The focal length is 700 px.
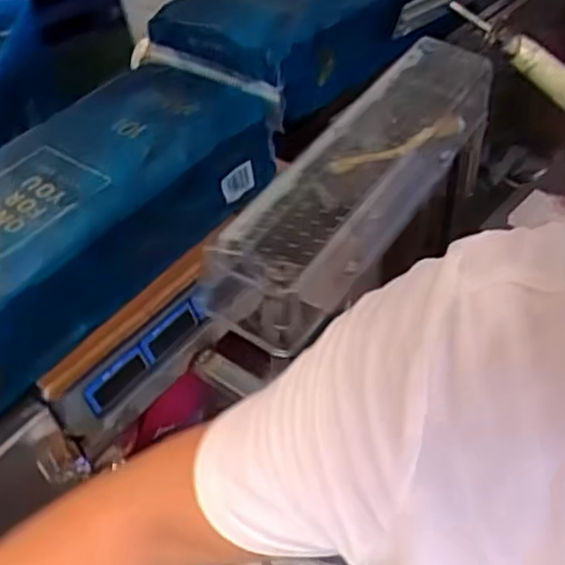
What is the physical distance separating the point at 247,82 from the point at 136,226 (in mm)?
262

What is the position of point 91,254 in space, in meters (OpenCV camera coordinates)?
(-0.196, -0.029, 0.725)

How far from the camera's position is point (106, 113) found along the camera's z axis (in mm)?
860

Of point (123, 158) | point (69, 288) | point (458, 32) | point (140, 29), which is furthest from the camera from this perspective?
point (140, 29)

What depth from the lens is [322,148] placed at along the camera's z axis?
0.47 meters

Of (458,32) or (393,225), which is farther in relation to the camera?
(458,32)

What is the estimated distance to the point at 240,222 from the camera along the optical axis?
0.42 metres

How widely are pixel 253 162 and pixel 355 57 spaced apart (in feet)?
0.73

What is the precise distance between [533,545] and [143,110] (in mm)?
742

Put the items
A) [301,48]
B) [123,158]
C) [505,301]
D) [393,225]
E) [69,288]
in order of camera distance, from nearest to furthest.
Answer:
[505,301], [393,225], [69,288], [123,158], [301,48]

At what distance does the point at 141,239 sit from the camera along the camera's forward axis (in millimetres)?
776

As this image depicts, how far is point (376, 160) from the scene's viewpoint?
1.611ft

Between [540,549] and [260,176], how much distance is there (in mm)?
730

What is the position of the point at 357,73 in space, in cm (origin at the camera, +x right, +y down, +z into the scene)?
(10.5, -29.1, 97.8)

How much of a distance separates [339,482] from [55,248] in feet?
1.65

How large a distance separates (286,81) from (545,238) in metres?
0.71

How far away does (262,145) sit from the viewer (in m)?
0.90

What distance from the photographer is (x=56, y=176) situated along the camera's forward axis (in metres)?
0.78

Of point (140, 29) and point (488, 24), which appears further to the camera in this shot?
point (140, 29)

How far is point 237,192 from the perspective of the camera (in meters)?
0.88

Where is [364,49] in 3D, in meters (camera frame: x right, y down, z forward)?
(0.114, -0.323, 0.972)

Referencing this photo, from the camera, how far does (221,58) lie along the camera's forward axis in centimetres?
91.2
